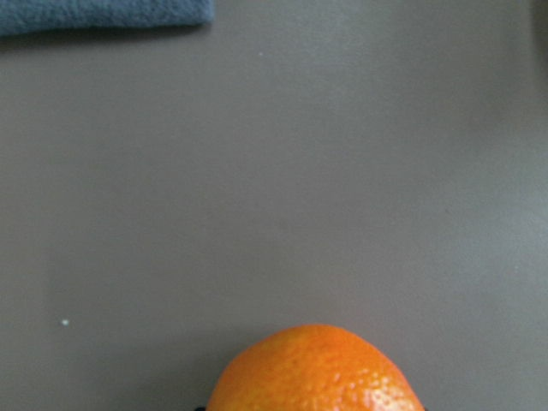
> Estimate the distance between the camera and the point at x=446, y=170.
Around 162 millimeters.
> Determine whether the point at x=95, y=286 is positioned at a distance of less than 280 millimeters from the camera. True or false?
True.
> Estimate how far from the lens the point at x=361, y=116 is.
Around 162 millimeters.
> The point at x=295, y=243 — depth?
Around 158 millimeters.
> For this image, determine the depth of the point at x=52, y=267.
Around 155 millimeters.
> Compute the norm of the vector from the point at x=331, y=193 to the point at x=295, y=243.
Around 25 millimeters.
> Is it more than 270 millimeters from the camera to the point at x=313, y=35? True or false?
False.
